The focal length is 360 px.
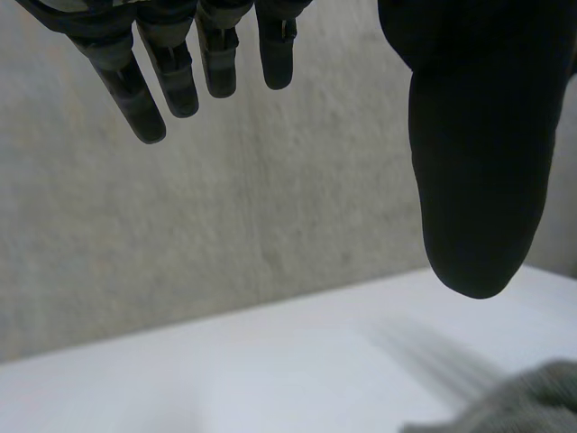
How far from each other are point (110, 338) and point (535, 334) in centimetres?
77.0

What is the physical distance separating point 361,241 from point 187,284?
412mm

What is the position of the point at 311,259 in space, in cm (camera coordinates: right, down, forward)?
(5.1, 9.2, 82.3)

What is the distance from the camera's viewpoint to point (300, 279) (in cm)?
82.1

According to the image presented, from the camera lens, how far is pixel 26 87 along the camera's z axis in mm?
603

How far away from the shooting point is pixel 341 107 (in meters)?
0.788

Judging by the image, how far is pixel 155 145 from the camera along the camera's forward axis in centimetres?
68.1

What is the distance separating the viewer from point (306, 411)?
0.454 metres

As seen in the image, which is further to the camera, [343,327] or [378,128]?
[378,128]

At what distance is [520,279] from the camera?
2.623ft

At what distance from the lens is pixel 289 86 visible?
74.4 cm

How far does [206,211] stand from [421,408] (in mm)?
512

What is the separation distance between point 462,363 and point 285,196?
456 millimetres

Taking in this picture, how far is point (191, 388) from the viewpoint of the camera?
20.49 inches

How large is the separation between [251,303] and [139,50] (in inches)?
21.91

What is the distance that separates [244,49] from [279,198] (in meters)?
0.311

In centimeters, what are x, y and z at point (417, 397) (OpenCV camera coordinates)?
(16.7, 23.2, 45.7)

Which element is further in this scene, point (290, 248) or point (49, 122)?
point (290, 248)

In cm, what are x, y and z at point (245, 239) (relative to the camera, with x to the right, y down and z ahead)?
(-9.4, 4.3, 76.6)

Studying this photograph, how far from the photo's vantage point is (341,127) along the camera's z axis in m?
0.795
